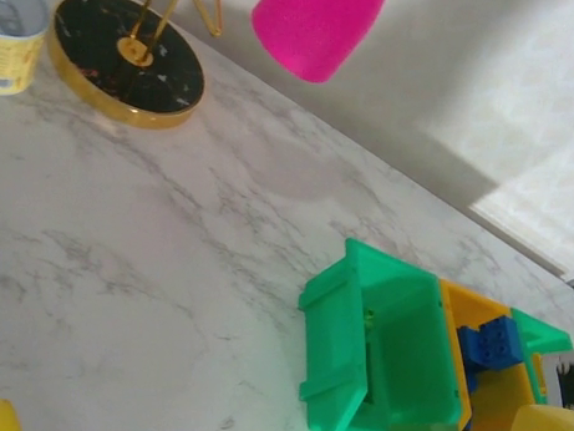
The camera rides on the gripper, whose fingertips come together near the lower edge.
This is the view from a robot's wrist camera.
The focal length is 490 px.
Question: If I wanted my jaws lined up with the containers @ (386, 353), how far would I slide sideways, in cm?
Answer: right by 12.4cm

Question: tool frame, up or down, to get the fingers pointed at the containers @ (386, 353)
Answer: down

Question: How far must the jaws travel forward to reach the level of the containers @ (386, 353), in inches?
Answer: 13.1in

